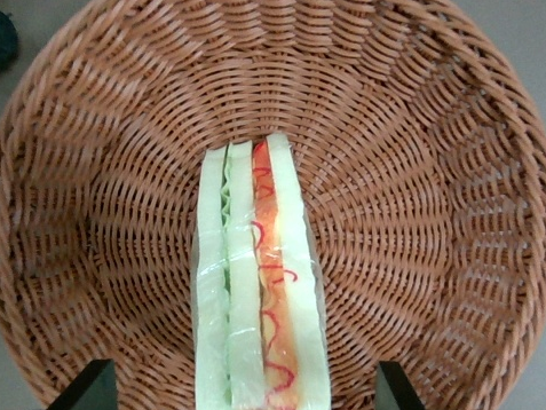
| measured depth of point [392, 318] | 26 centimetres |
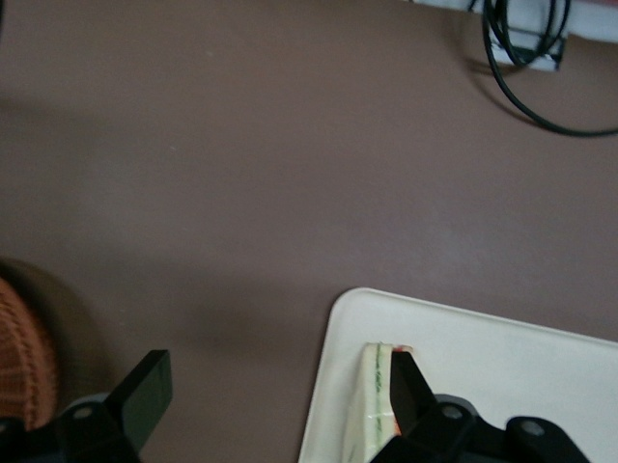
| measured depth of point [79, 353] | 40 centimetres |
